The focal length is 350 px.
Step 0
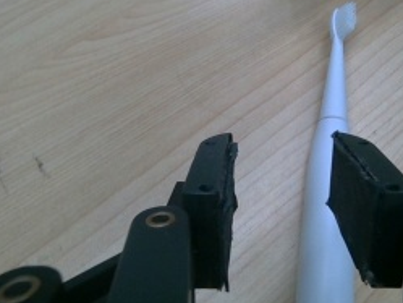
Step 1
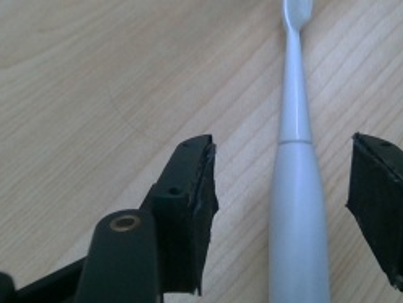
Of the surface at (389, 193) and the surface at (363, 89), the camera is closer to the surface at (389, 193).
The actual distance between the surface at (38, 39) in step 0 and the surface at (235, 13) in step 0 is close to 5.3 inches.
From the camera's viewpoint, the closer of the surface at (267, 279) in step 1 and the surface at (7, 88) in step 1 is the surface at (267, 279) in step 1.
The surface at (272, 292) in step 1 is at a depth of 5.7 inches.
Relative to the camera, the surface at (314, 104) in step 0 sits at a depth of 8.0 inches.
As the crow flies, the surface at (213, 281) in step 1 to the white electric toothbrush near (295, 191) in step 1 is 2.2 inches.
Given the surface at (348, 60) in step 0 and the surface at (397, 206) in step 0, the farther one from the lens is the surface at (348, 60) in step 0.
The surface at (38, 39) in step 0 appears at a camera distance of 9.8 inches.
